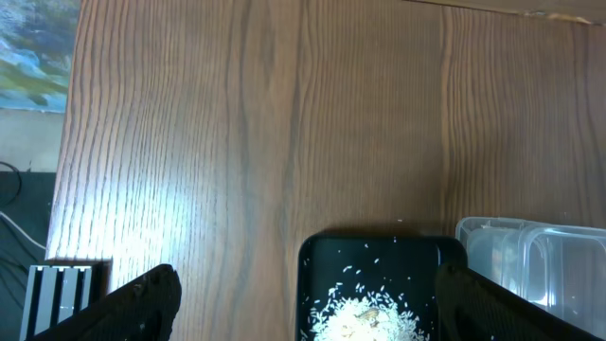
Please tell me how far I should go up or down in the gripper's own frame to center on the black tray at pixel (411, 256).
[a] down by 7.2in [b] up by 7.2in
a

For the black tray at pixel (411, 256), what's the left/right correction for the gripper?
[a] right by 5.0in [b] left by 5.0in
a

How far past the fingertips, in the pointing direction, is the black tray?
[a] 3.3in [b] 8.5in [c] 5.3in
b

